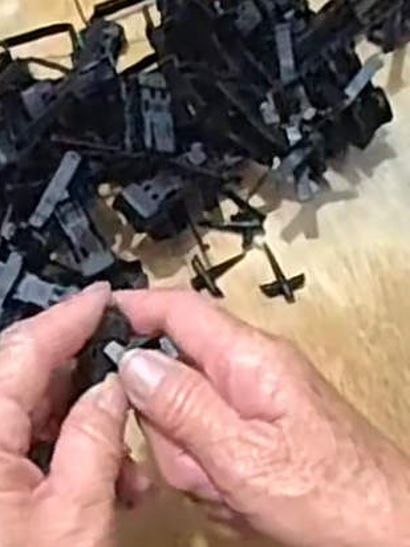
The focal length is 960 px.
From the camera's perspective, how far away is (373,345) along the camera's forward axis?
0.478 metres

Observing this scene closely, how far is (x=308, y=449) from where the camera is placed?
30.4 centimetres

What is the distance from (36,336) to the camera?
309mm

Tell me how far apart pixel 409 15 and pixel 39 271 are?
25.3cm

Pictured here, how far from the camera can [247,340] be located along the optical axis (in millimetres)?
327

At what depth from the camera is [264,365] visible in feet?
1.053

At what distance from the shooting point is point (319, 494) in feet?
0.983

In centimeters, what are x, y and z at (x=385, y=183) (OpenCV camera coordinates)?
(9.4, -4.7, 50.9)

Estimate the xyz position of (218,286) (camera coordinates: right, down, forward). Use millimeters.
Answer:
(6, 6, 480)

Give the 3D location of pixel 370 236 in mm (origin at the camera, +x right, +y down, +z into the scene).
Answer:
(84, -19, 498)

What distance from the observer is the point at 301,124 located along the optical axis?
46.9cm

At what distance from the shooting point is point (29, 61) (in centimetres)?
49.7

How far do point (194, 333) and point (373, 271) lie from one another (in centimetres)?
18.1

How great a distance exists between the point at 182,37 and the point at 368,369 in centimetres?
19.1

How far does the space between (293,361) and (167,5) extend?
0.812ft

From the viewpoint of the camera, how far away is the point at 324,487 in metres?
0.300
